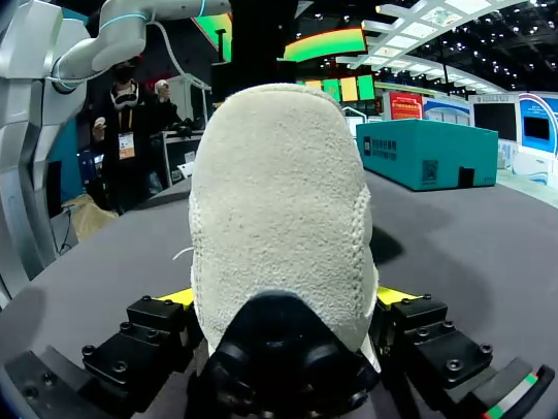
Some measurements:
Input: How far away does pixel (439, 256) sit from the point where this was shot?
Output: The camera is 16.4 centimeters from pixel (439, 256).
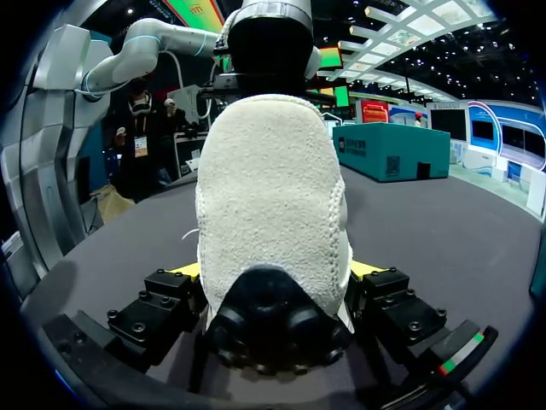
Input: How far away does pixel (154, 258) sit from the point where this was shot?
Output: The camera is 16.5 centimeters from pixel (154, 258).
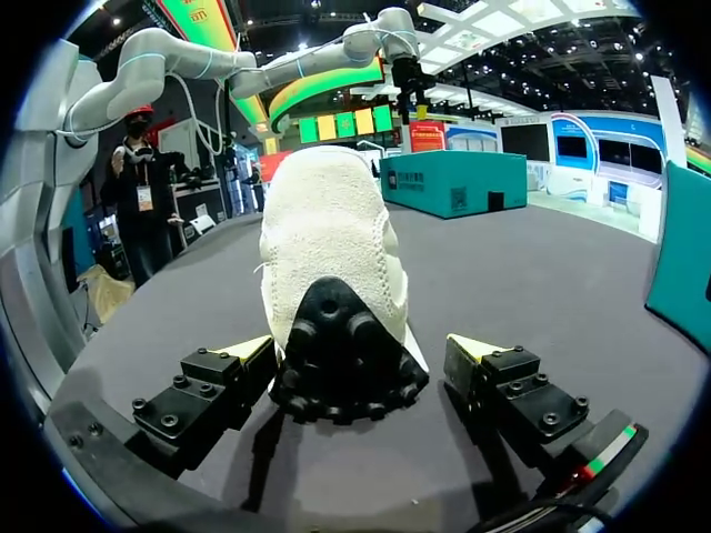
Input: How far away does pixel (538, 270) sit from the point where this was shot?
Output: The camera is 21.1 centimeters from pixel (538, 270).
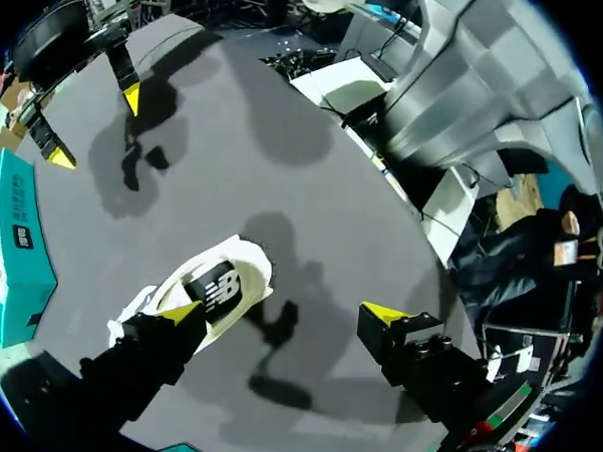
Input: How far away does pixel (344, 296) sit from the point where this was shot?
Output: The camera is 30.3 centimeters from pixel (344, 296).
